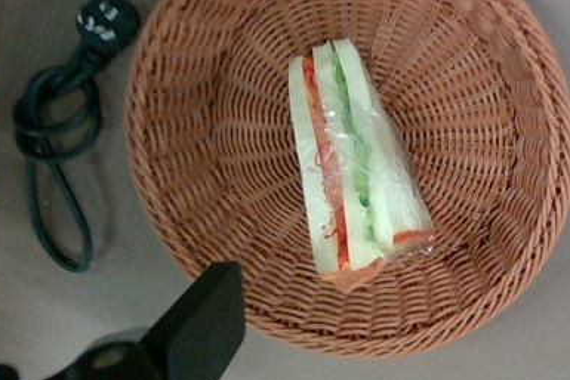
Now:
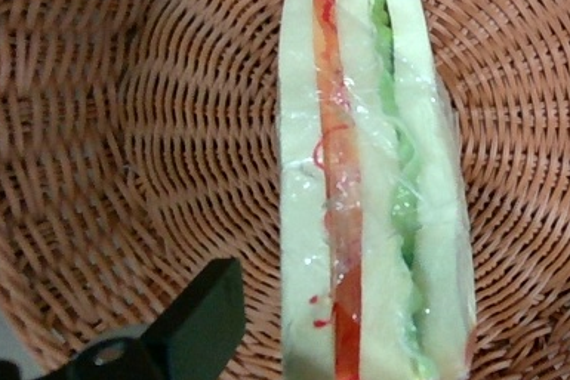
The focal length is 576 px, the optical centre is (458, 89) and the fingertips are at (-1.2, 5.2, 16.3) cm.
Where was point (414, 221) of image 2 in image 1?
[365, 183]
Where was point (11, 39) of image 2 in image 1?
[153, 126]
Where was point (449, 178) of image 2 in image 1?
[382, 159]
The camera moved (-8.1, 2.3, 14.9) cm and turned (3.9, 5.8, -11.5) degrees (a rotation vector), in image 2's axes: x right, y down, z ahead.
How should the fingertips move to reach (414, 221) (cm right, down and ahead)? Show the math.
Same point in image 1: (365, 183)
Lens distortion: small
Corrected for the turn = (365, 183) rotated by (-3.9, -5.8, 11.5) degrees = (281, 199)
Parallax in x = 281 - 414 = -133 px
Pixels from centre = 281 - 458 = -177 px
Depth = (focal length · move right - pixels from centre · move ahead) / parallax = (576 · (-8.1) - (-177) · 14.9) / (-133) = (-4665.6 - (-2637.3)) / (-133) = -2028.3 / (-133) = 15.3 cm
Right of the camera = (x - centre x) · depth / focal length = (414 - 458) · 15.3 / 576 = -1.2 cm
Down from the camera = (y - centre y) · depth / focal length = (221 - 89) · 15.3 / 576 = 3.5 cm
Offset = (right, down, depth) - fingertips = (-1.2, 3.5, 15.3) - (-1.2, 5.2, 16.3) = (0.0, -1.7, -1.0) cm
Between the fingers? no
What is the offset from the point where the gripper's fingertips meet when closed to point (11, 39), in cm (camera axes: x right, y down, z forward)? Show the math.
Same point in image 1: (153, 126)
Lens distortion: small
Corrected for the turn = (153, 126) rotated by (-3.9, -5.8, 11.5) degrees = (68, 97)
Parallax in y = 97 - 39 = 58 px
Pixels from centre = 97 - 89 = 8 px
Depth = (focal length · move down - pixels from centre · move ahead) / parallax = (576 · 2.3 - 8 · 14.9) / 58 = (1324.8 - 119.2) / 58 = 1205.6 / 58 = 20.8 cm
Right of the camera = (x - centre x) · depth / focal length = (11 - 458) · 20.8 / 576 = -16.1 cm
Down from the camera = (y - centre y) · depth / focal length = (39 - 89) · 20.8 / 576 = -1.8 cm
Offset = (right, down, depth) - fingertips = (-16.1, -1.8, 20.8) - (-1.2, 5.2, 16.3) = (-14.9, -7.0, 4.5) cm
Between the fingers? no
